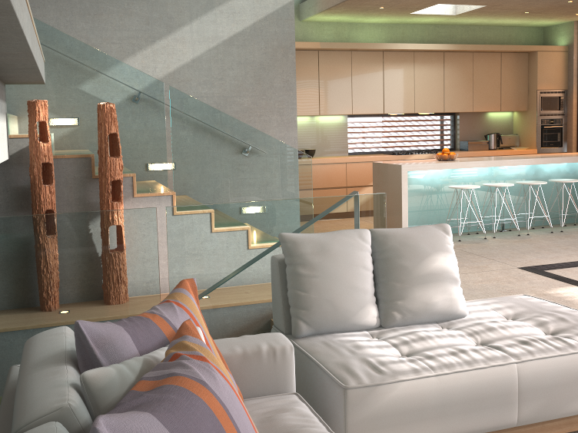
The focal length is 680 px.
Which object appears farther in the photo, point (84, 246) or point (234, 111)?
point (234, 111)

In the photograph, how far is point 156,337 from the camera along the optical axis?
2122 mm

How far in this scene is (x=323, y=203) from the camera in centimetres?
400

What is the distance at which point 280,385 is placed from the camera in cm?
260

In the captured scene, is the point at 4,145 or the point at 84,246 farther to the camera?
the point at 4,145

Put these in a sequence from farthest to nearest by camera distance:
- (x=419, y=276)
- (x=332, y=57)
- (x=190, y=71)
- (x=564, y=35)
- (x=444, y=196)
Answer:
(x=564, y=35)
(x=332, y=57)
(x=444, y=196)
(x=190, y=71)
(x=419, y=276)

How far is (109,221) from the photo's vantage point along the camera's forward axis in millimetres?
3630

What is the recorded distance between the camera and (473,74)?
10696 mm

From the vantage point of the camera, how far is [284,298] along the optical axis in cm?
338

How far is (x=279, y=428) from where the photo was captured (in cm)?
228

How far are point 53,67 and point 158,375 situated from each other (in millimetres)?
4387

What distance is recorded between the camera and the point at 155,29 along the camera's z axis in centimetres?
691

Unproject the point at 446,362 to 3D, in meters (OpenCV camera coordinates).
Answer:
(0.66, 0.61, 2.84)

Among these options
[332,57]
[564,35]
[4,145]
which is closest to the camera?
[4,145]

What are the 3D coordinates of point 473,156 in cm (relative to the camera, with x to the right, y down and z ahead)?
(289, -95, 1060)

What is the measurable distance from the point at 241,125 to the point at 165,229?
112 cm

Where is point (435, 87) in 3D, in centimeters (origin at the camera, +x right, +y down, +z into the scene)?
(229, -201, 1051)

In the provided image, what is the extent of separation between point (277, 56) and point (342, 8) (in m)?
2.15

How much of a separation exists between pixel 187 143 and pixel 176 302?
3.63 metres

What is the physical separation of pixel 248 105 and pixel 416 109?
157 inches

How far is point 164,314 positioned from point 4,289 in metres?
1.65

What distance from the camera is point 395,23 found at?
10553 millimetres

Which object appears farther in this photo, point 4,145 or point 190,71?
point 190,71
